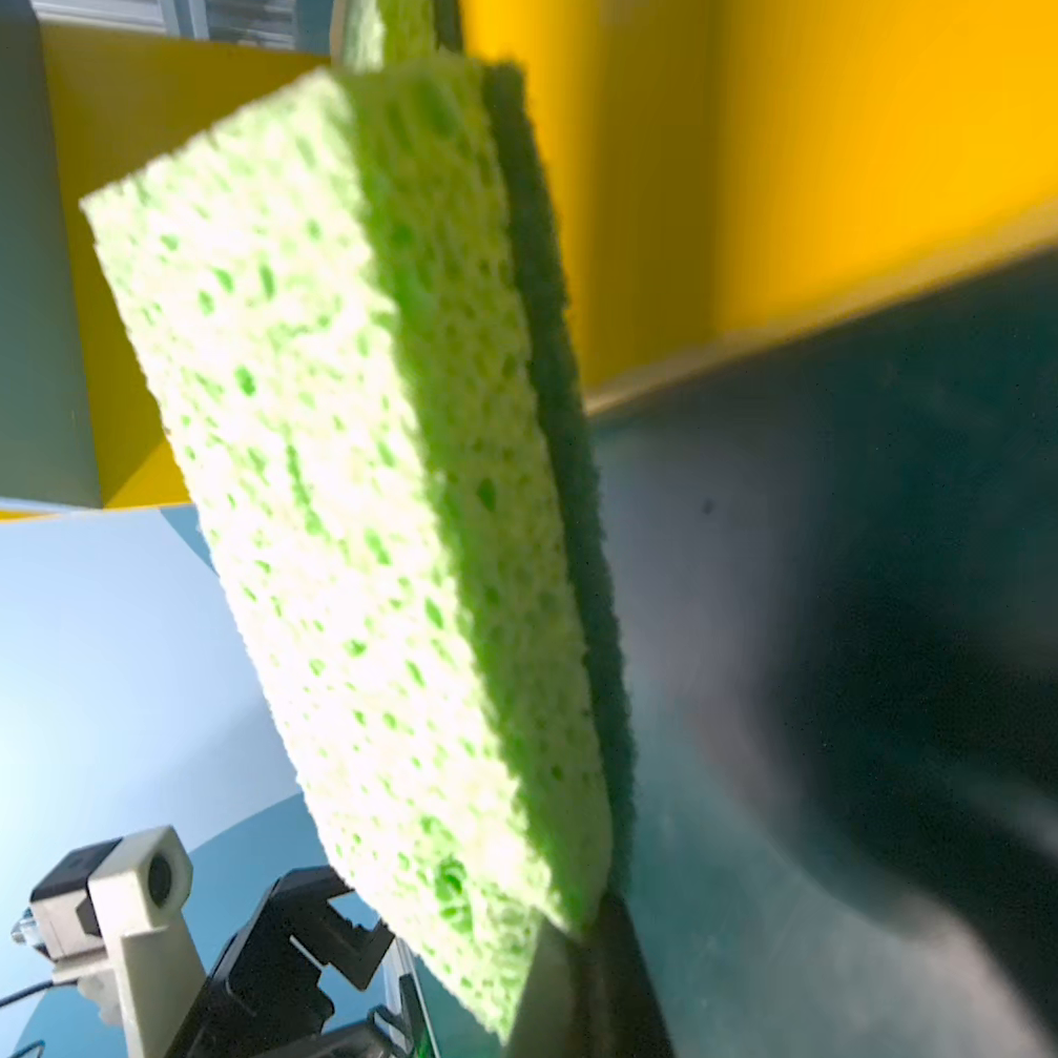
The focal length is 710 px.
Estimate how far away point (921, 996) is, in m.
0.087
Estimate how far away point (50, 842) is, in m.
0.668
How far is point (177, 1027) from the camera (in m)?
0.290
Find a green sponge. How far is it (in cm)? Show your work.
Position in the image: (330, 265)
Edges: (280, 92), (592, 917)
Apparent span = √((592 - 280)² + (917 - 92)²) = 882 px
True span ≈ 8.6 cm
Depth = focal length · true span / apparent span = 710 · 8.6 / 882 = 6.9 cm
